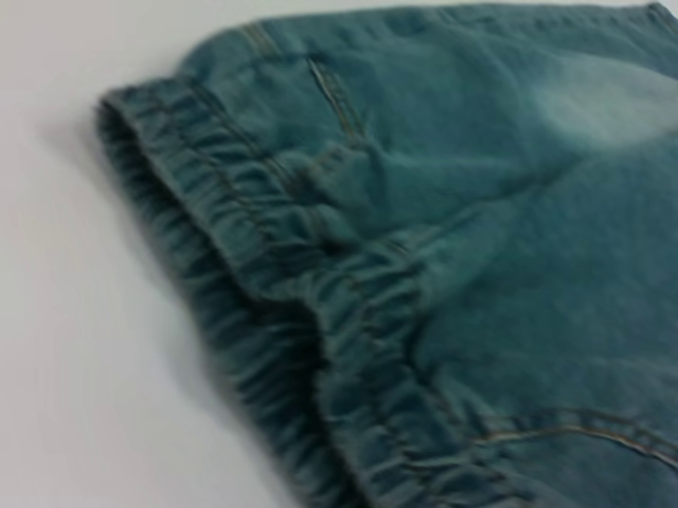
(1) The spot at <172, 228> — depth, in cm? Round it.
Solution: Around 24 cm.
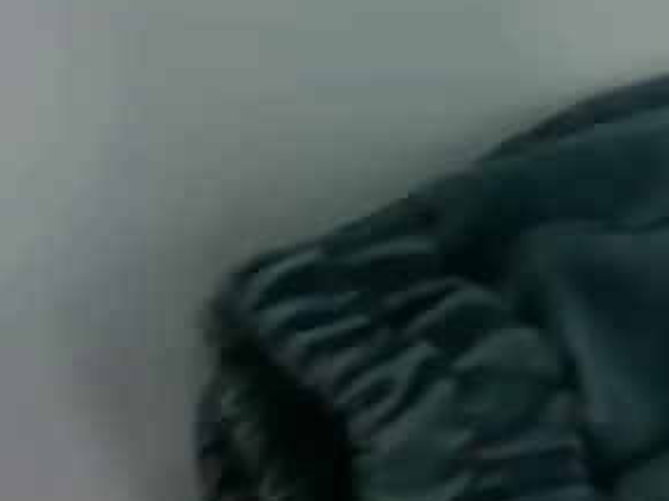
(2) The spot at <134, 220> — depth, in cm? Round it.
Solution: Around 24 cm.
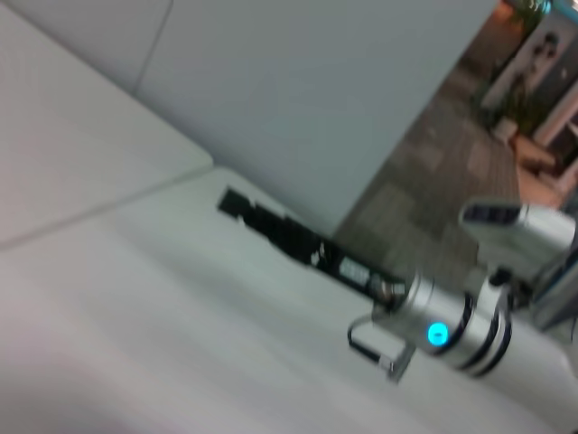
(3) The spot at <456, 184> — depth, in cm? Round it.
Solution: Around 367 cm.
